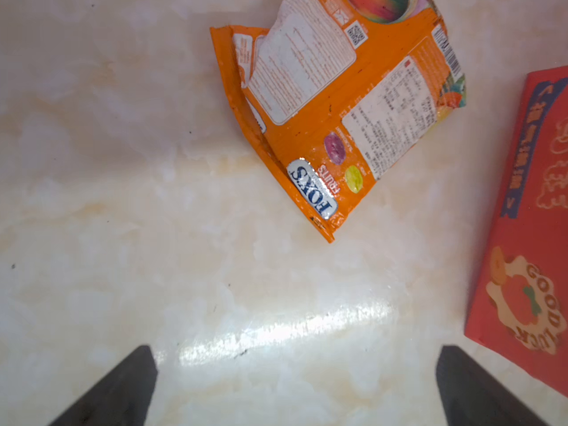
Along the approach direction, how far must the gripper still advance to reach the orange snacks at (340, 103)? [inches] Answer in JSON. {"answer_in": 4.5}
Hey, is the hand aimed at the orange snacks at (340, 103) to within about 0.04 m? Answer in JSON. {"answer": false}
